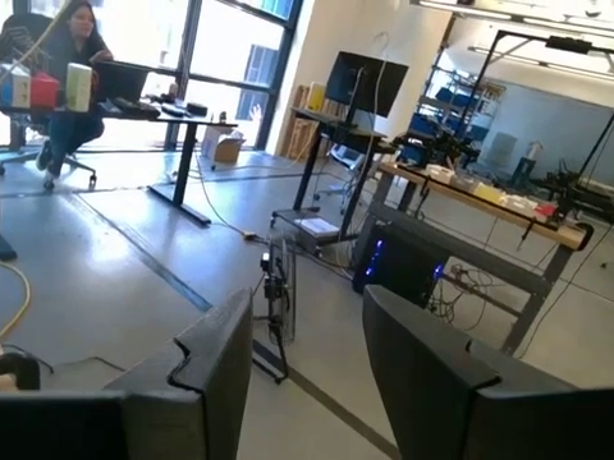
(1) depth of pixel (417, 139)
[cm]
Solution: approximately 326.1 centimeters
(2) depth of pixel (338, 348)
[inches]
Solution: approximately 88.3 inches
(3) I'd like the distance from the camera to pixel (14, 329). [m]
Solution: approximately 1.631 meters
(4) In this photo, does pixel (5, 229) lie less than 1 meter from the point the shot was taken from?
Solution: no
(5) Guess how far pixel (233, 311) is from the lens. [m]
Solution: approximately 0.087 meters
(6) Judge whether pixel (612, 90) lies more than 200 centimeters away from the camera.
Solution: yes
